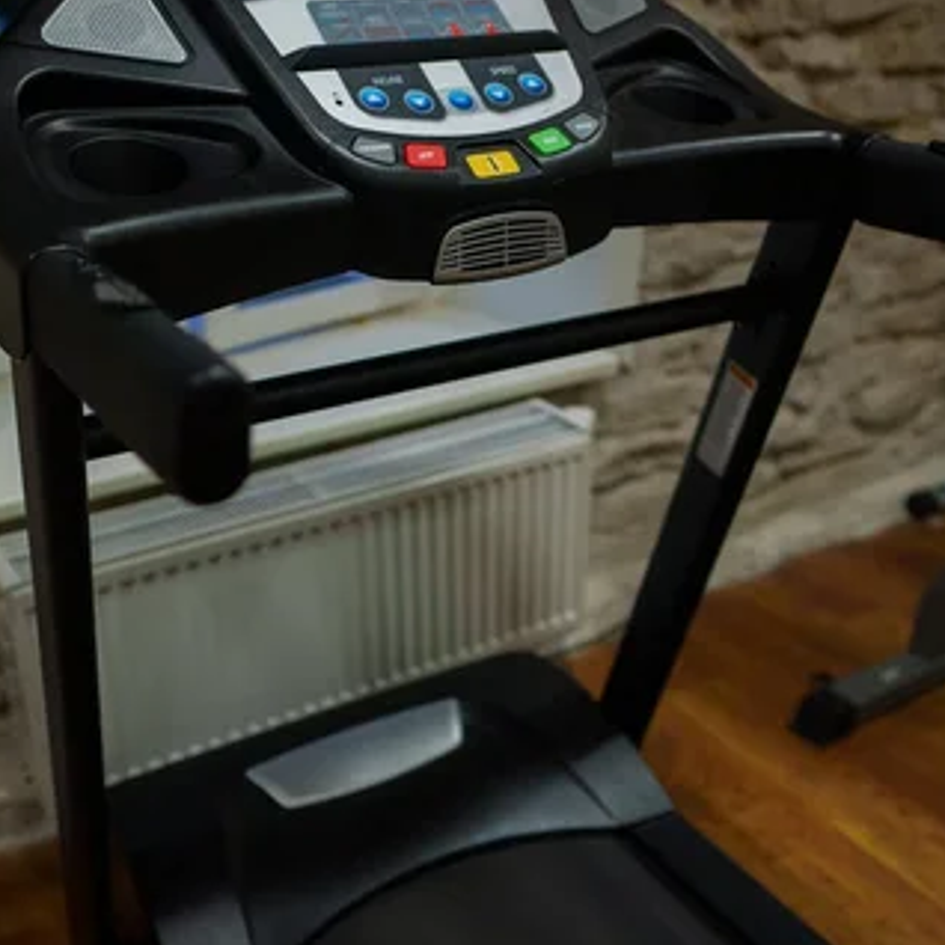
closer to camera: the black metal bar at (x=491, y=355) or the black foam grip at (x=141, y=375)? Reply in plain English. Pretty sure it's the black foam grip.
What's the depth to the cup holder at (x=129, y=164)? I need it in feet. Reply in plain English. 4.6ft from the camera.
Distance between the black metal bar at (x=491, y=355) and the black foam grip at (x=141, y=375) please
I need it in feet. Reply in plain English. Just about 1.8ft.
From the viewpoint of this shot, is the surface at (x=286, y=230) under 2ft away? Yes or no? No
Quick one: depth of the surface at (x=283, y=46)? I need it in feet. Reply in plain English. That's 4.7ft.
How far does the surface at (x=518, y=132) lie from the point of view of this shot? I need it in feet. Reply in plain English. It's about 4.7ft away.
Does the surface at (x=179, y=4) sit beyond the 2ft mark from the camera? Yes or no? Yes
